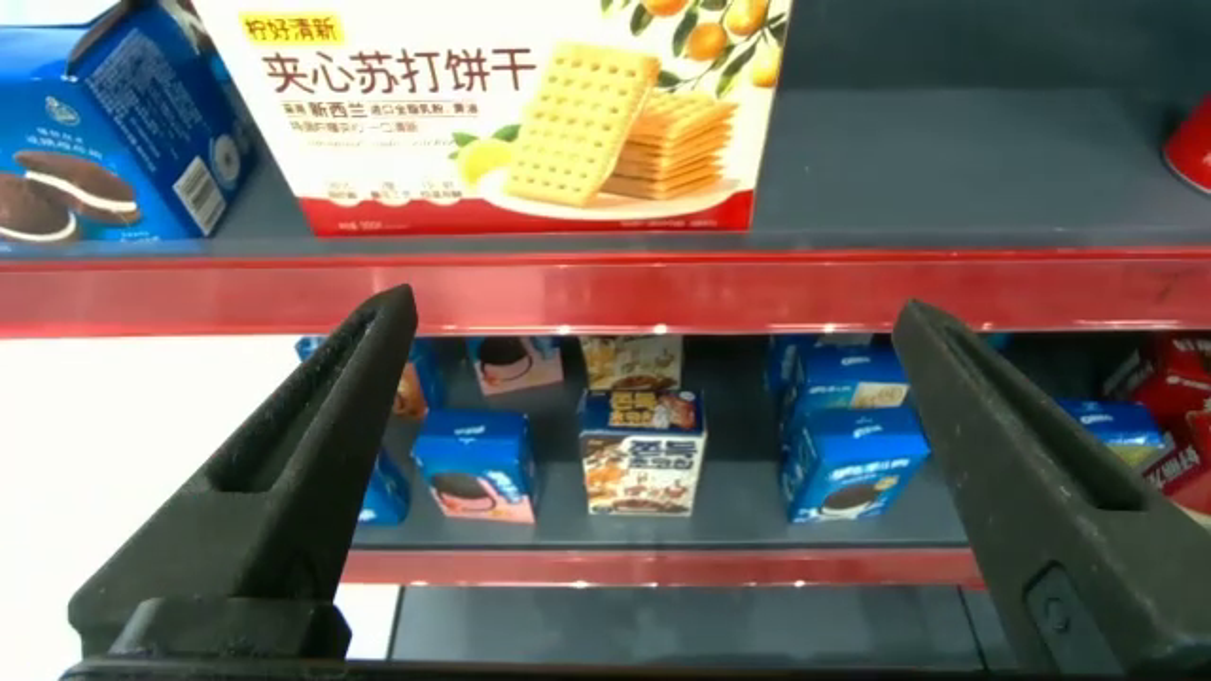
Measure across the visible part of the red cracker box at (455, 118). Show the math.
Actual span ≈ 20.3 cm
Edges: (256, 118), (769, 118)
Span in the image = 769 - 256 = 513 px
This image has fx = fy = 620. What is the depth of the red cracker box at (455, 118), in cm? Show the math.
Depth = focal length · actual span / span in the image = 620 · 20.3 / 513 = 24.5 cm
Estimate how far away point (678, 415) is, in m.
0.53
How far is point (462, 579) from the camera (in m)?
0.64
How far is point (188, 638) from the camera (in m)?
0.06
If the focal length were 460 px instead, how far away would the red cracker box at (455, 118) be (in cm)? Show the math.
Depth = focal length · actual span / span in the image = 460 · 20.3 / 513 = 18.2 cm
